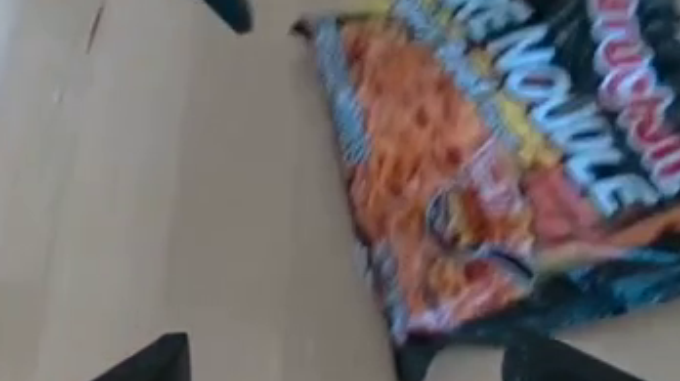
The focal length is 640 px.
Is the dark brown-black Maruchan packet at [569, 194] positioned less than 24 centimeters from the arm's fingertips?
Yep.
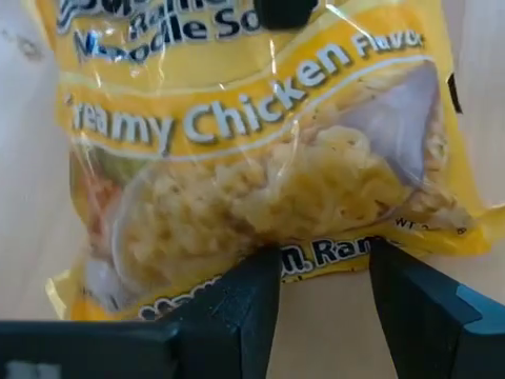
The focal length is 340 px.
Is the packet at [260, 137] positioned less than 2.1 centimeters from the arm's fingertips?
Nope.
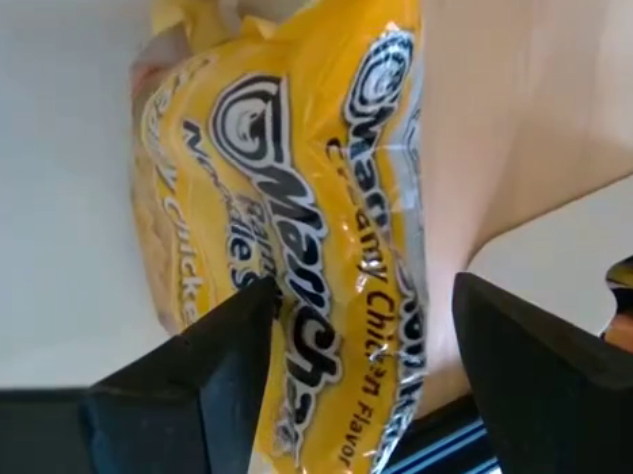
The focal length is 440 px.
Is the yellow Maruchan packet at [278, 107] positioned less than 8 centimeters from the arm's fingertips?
Yep.
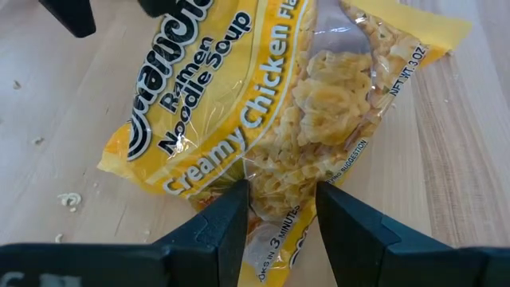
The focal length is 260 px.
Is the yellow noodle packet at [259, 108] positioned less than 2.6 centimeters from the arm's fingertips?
Nope.
